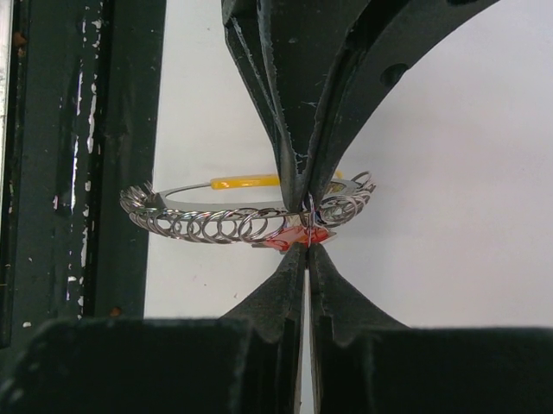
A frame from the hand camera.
Measured from the camera, is the spot at pixel [165, 164] farther than the spot at pixel [89, 326]?
(A) No (B) Yes
-> (B) Yes
From this vantage point, how far off is the spot at pixel [189, 143]?
(A) 1.25 meters (B) 0.29 meters (C) 0.60 meters (D) 2.58 meters
-> (B) 0.29 meters
Pick the nearer of the spot at pixel [84, 254] and the spot at pixel [432, 42].
(A) the spot at pixel [432, 42] (B) the spot at pixel [84, 254]
-> (A) the spot at pixel [432, 42]
Would you say the spot at pixel [189, 78] sits under 0.66 meters away from the camera?
(A) No (B) Yes
-> (B) Yes
I'm wondering how far the spot at pixel [84, 254] is from the spot at pixel [432, 42].
(A) 0.26 meters (B) 0.14 meters
-> (A) 0.26 meters
Between the spot at pixel [228, 304] and the spot at pixel [189, 143], what's the distance?
(A) 0.08 meters (B) 0.13 meters (C) 0.04 meters
-> (B) 0.13 meters
